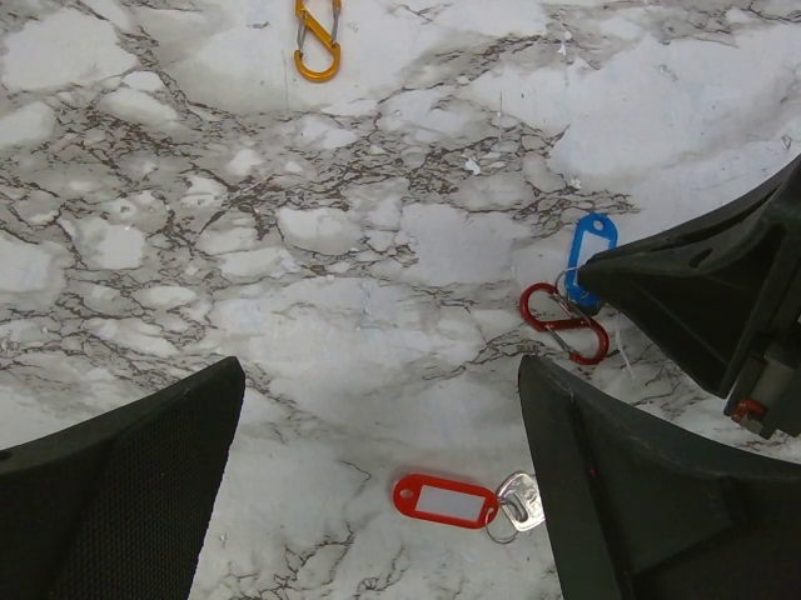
Considering only the image's vertical axis, the way the blue clip lies from the red-tagged key is up.
If the robot picked up the red-tagged key, it would carry it to the blue clip by moving it to the right in the frame.
